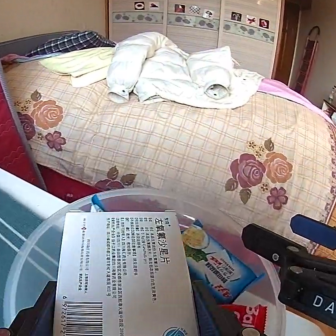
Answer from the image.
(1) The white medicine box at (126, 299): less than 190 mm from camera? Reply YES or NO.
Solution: YES
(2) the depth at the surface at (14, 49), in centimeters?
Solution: 132.9
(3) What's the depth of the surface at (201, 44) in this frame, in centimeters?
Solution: 310.9
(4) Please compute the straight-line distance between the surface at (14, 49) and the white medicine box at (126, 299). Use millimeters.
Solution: 1828
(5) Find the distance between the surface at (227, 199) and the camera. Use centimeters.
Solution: 86.2
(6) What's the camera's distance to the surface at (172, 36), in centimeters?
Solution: 310.6
